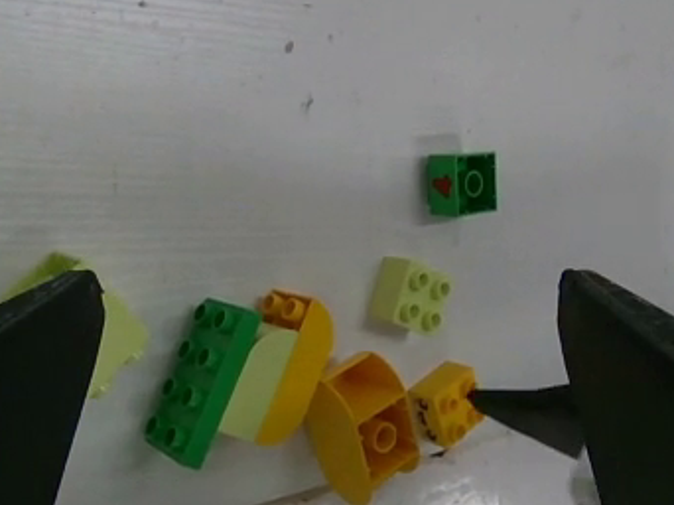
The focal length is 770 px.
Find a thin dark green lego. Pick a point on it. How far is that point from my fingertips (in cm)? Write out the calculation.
Where the fingertips would meet: at (324, 288), depth ≈ 14.9 cm
Thin dark green lego: at (219, 340), depth ≈ 30.2 cm
Ahead = object depth - fingertip depth = 30.2 - 14.9 = 15.3 cm
Right of the fingertips ≈ -4.7 cm
Down from the fingertips ≈ 3.7 cm
Straight-line distance = √(ahead² + right² + down²) = √(15.3² + (-4.7)² + 3.7²) = 16.4 cm
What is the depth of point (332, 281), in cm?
36.8
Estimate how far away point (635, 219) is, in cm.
53.5
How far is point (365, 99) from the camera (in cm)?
37.5
